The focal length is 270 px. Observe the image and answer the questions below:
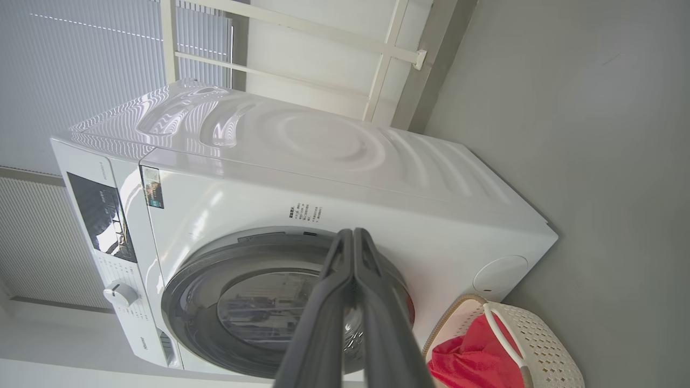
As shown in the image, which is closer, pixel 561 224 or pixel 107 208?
pixel 107 208

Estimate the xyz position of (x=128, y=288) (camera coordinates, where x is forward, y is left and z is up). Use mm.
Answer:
(508, 423, -144)

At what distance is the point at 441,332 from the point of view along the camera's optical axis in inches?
24.01

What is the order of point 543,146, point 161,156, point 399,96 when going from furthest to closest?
1. point 399,96
2. point 543,146
3. point 161,156

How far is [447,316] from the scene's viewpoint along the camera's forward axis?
0.587m

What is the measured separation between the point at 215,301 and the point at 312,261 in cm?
22.9

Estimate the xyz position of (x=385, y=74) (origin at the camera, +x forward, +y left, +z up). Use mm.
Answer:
(1187, -187, 639)

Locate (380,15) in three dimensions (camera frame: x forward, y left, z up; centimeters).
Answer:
(113.4, -16.0, 87.2)

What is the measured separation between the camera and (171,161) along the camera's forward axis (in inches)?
15.35

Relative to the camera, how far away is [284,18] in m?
1.055

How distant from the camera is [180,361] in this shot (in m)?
0.659

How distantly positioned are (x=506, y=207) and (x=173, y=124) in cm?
66.2

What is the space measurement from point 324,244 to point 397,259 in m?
0.151

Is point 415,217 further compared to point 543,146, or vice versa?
point 543,146

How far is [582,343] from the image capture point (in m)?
0.435

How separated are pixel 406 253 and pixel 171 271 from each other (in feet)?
1.422

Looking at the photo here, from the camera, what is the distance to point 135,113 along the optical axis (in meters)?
0.490

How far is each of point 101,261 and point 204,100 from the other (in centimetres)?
41.0

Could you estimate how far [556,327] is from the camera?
0.487 metres

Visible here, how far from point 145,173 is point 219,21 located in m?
1.129

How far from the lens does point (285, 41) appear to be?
3.857 ft

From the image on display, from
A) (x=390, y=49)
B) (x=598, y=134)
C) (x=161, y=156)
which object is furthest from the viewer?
(x=390, y=49)

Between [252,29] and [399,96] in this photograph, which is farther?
[399,96]
